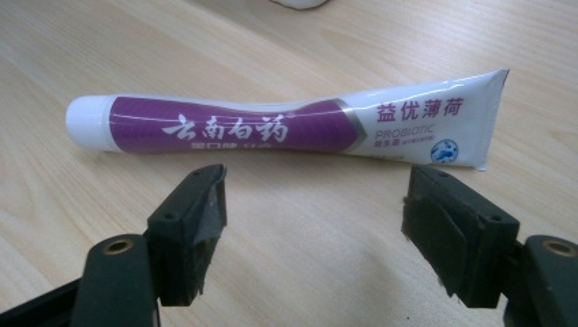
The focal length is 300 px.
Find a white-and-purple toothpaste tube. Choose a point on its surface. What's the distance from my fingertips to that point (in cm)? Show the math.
Where the fingertips would meet: at (311, 186), depth ~ 11.2 cm
White-and-purple toothpaste tube: at (424, 123), depth ~ 12.7 cm
Forward = object depth - fingertip depth = 12.7 - 11.2 = 1.5 cm
Right of the fingertips ~ 5.0 cm
Down from the fingertips ~ -2.6 cm
Straight-line distance = sqrt(forward**2 + right**2 + down**2) = sqrt(1.5**2 + 5.0**2 + (-2.6)**2) = 5.8 cm
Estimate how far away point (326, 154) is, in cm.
15.1
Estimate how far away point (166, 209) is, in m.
0.070
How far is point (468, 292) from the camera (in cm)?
7.0
